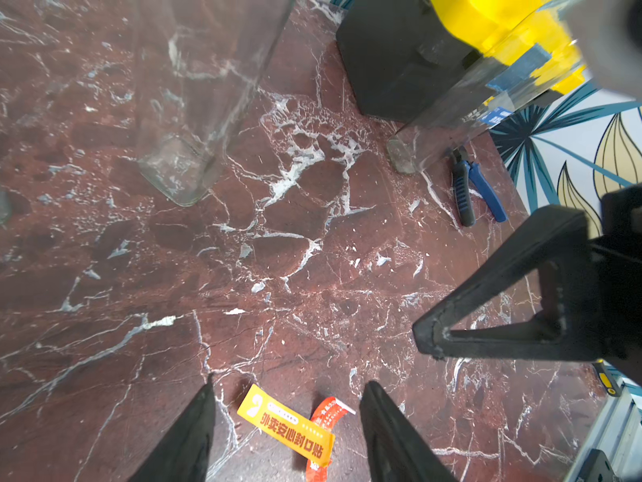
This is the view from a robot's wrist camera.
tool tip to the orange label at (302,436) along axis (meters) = 0.06
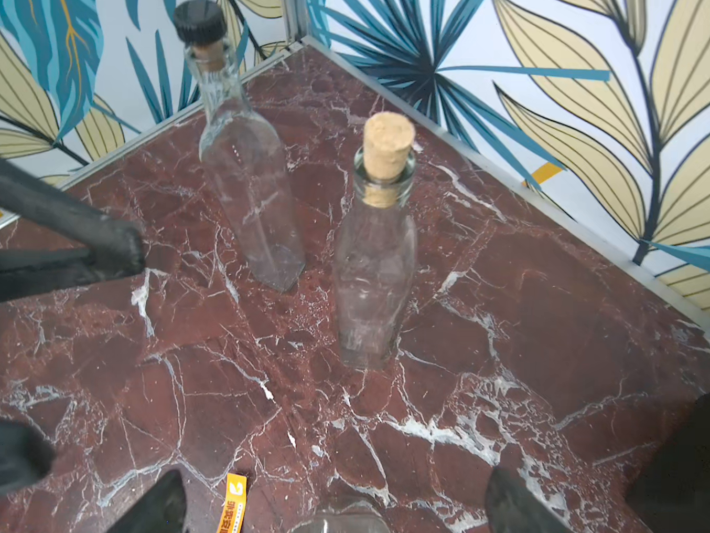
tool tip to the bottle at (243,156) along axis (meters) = 0.22
